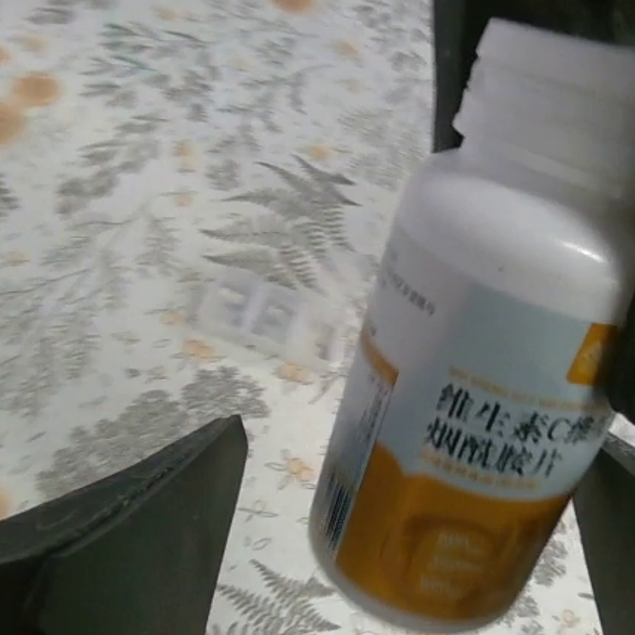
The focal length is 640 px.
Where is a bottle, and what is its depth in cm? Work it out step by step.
Position in the image: (472, 421)
Edges: (371, 297), (602, 363)
Span in the image = sqrt((602 - 371)**2 + (363 - 297)**2) = 240 px
Real span ~ 3.8 cm
Depth = focal length * real span / span in the image = 640 * 3.8 / 240 = 10.1 cm
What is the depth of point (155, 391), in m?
0.375
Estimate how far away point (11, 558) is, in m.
0.070
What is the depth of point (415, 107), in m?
0.531
